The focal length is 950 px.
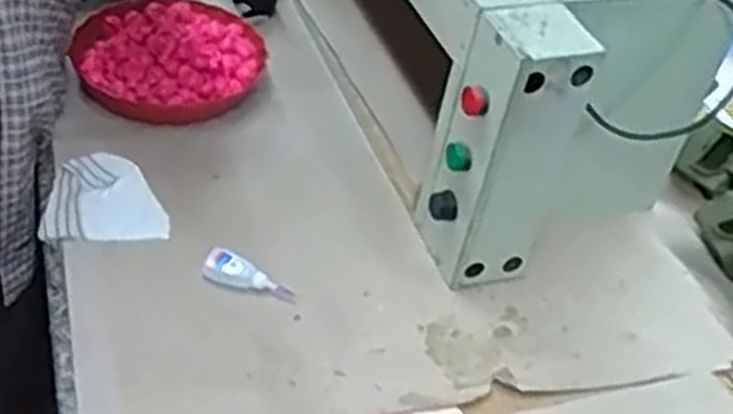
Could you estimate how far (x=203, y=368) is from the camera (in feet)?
2.948

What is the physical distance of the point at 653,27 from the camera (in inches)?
38.97

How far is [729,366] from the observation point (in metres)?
0.995

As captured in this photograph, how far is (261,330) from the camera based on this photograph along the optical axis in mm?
938

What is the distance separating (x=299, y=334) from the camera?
0.940m

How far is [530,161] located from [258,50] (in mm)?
461

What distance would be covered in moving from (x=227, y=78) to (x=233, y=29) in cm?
11.0

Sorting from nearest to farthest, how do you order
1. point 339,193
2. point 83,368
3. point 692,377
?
point 83,368, point 692,377, point 339,193

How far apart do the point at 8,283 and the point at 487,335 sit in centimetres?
54.9

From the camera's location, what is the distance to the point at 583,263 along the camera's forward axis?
3.522 ft

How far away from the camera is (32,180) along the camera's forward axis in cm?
103.6

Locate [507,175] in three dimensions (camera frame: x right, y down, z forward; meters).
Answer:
(0.129, -0.031, 0.925)

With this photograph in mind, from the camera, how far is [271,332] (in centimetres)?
93.6

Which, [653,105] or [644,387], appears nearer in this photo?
[644,387]

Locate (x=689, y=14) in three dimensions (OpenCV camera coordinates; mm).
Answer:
(313, -191, 990)

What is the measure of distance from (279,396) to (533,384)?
236 millimetres

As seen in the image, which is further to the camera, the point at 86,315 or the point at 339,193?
the point at 339,193

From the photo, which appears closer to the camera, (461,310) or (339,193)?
(461,310)

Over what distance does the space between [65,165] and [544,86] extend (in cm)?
54.1

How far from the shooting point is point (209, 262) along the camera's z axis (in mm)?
966

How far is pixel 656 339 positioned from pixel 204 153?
525 mm

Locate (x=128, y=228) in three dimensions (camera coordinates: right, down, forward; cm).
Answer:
(-25.5, 2.4, 99.8)

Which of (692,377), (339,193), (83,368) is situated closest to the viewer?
(83,368)
